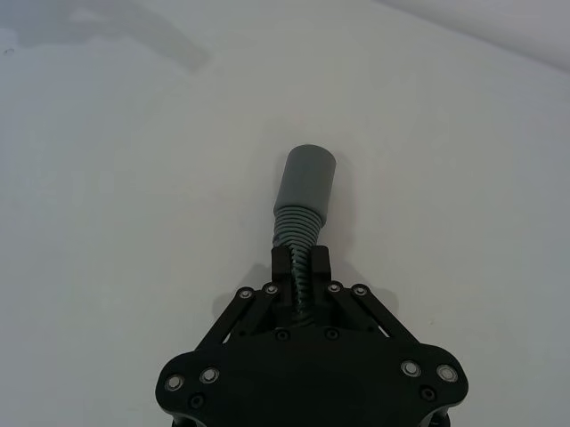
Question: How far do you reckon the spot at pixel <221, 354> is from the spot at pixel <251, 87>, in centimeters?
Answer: ~16.1 centimetres

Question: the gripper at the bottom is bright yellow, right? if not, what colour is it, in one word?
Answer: black

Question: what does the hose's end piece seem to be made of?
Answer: looks like plastic or rubber

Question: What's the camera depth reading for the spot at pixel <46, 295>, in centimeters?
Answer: ~16.9 centimetres

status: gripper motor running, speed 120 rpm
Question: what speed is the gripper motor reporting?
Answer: 120 rpm

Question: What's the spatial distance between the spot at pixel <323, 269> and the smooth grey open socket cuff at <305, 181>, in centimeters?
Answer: ~4.3 centimetres

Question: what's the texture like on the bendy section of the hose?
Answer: ridged, with rings around it

